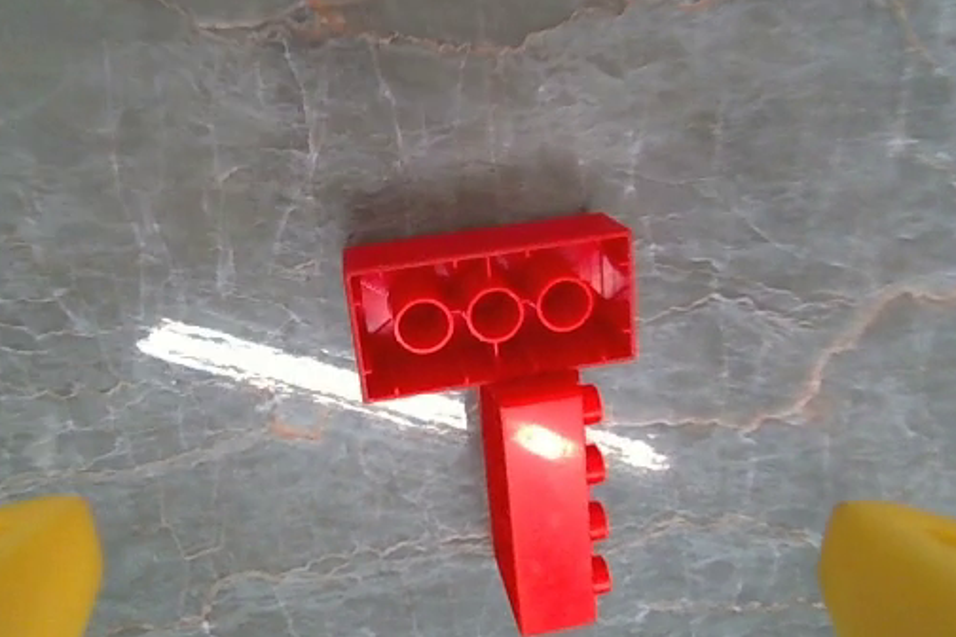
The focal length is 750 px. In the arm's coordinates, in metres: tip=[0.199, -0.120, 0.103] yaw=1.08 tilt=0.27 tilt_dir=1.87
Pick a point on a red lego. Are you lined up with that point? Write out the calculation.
Red lego: pixel (480, 306)
Spot straight below the gripper: (394, 334)
Error right in the image ≈ 0.021 m
Error up in the image ≈ 0.002 m
Image right, in the arm's axes = (cos(yaw), sin(yaw)) = (cos(1.08), sin(1.08)) = (0.471, 0.882)
Image up, in the arm's axes = (-sin(yaw), cos(yaw)) = (-0.882, 0.471)
Move = error right × image right + error up × image up = 0.021 × (0.471, 0.882) + 0.002 × (-0.882, 0.471) = (0.008, 0.019) m
Goal = tip + move = (0.199, -0.120) + (0.008, 0.019) = (0.207, -0.101) m
Distance to move = √(0.008² + 0.019²) = 0.021 m
Lined up (within 0.02 m)? 0.021 ≥ 0.02, so no
